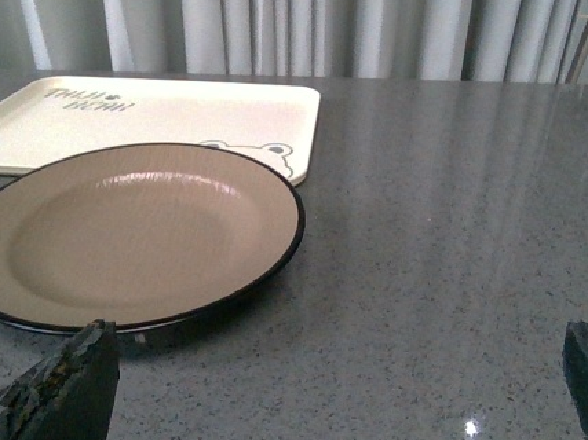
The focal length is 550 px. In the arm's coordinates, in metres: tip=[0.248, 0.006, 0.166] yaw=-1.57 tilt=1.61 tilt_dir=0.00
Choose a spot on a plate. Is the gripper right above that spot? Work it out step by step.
Plate: pixel (139, 235)
Spot straight below the gripper: below the picture
Gap right in the picture ≈ -0.118 m
Gap up in the picture ≈ 0.266 m
Picture right, in the arm's axes = (cos(yaw), sin(yaw)) = (cos(-1.57), sin(-1.57)) = (0.001, -1.000)
Picture up, in the arm's axes = (-sin(yaw), cos(yaw)) = (1.000, 0.001)
Move = gap right · picture right + gap up · picture up = -0.118 · (0.001, -1.000) + 0.266 · (1.000, 0.001) = (0.266, 0.118) m
Target = tip + move = (0.248, 0.006) + (0.266, 0.118) = (0.514, 0.124) m
Length of the move = √(0.266² + 0.118²) = 0.291 m
Lined up (within 0.02 m)? 0.291 ≥ 0.02, so no
